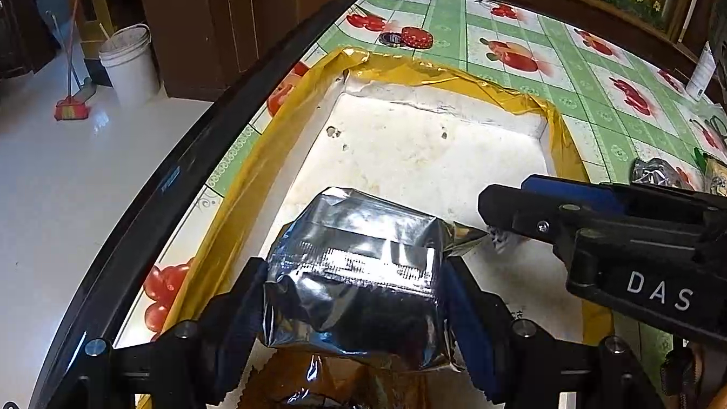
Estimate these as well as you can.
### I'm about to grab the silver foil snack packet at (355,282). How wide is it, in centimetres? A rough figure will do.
6 centimetres.

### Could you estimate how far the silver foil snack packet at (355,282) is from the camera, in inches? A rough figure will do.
4 inches.

